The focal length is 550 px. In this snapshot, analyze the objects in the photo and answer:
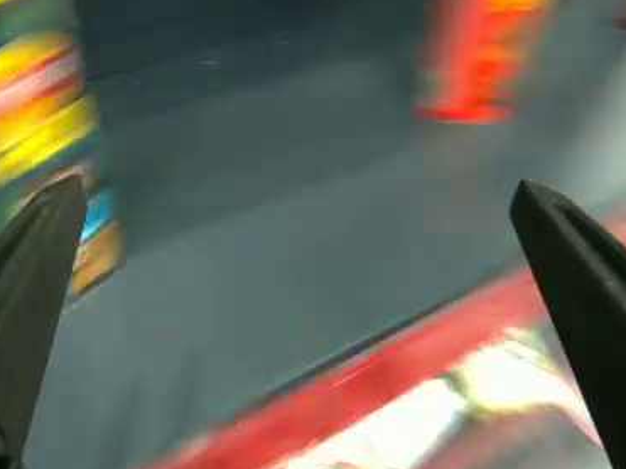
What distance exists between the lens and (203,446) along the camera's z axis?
0.941 ft

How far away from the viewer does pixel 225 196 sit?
1.378 feet

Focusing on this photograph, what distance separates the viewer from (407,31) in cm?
60.2

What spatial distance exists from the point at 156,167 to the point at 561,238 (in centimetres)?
37.2

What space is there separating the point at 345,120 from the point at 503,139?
0.447ft

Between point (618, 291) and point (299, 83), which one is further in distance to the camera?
point (299, 83)

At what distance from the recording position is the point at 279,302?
0.353 metres

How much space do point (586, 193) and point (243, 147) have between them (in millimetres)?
272

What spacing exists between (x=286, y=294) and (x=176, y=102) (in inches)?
9.16

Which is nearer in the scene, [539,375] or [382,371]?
[382,371]

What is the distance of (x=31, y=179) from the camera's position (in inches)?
10.68

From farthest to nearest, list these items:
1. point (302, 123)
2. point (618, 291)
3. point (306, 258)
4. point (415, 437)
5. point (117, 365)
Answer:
point (415, 437)
point (302, 123)
point (306, 258)
point (117, 365)
point (618, 291)

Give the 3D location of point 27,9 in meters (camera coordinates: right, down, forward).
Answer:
(-0.124, -0.098, 0.226)

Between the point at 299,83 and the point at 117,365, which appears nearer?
the point at 117,365

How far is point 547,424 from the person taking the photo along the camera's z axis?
2.611 ft

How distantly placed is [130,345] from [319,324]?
0.115m

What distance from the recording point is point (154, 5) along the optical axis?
1.388ft

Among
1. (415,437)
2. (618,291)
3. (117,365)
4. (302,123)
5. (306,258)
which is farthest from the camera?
(415,437)

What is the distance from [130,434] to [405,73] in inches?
16.73

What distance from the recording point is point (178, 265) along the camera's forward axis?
1.210 ft

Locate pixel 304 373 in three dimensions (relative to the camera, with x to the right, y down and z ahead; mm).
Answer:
(-6, 80, 320)

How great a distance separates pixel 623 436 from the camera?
0.094 m

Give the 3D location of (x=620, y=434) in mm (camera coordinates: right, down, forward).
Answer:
(49, 32, 95)
